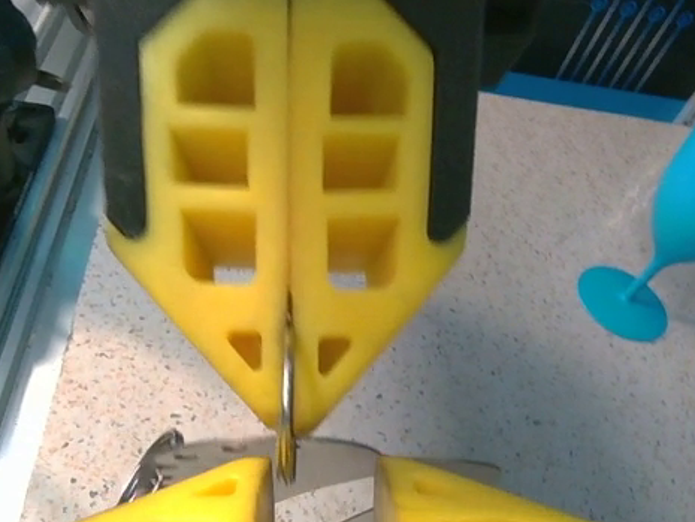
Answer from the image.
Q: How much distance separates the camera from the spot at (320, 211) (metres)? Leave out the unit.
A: 0.082
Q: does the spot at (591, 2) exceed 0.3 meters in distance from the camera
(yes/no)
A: Yes
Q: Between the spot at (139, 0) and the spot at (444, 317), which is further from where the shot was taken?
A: spot at (444, 317)
